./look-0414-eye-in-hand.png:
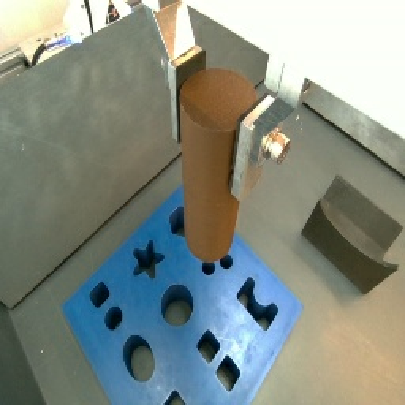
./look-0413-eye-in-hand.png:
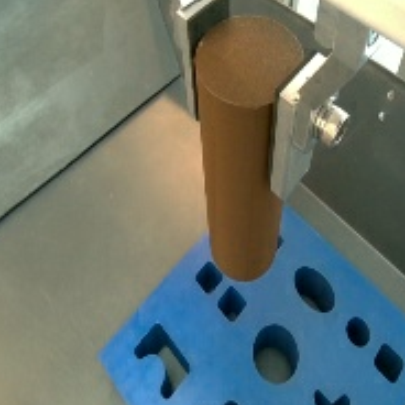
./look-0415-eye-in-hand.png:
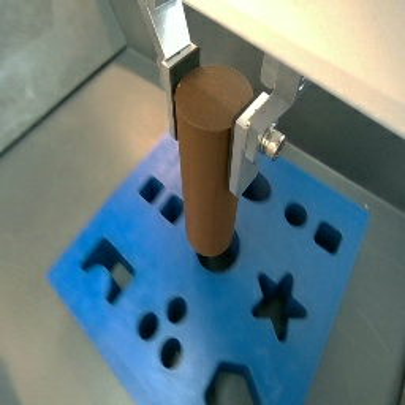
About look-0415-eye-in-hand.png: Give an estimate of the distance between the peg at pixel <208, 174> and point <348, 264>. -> Approximately 167 mm.
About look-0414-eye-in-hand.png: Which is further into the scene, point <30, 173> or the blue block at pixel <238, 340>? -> Point <30, 173> is deeper.
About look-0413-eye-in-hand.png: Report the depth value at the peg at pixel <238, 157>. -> That's 127 mm.
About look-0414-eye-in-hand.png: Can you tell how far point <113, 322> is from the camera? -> Its depth is about 338 mm.
